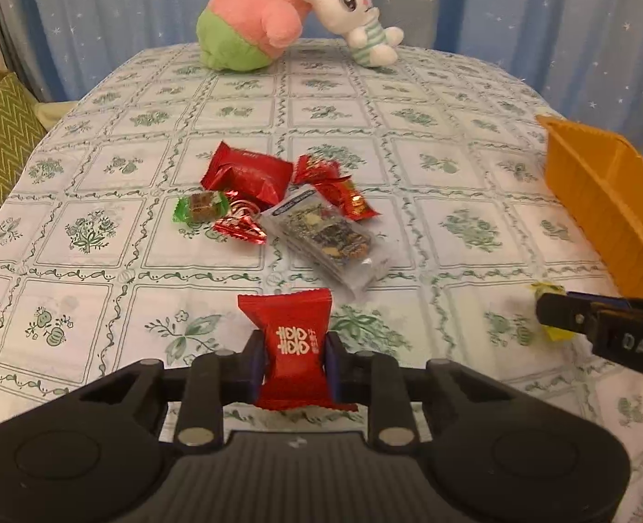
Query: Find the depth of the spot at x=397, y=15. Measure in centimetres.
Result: 58.6
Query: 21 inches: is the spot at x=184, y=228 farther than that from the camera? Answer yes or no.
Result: no
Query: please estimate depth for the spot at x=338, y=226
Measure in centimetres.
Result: 21.9
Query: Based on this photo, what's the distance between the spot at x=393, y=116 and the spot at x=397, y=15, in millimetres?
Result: 433
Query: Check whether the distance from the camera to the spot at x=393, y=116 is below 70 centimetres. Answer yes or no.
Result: yes
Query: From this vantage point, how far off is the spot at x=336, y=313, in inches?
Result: 8.0
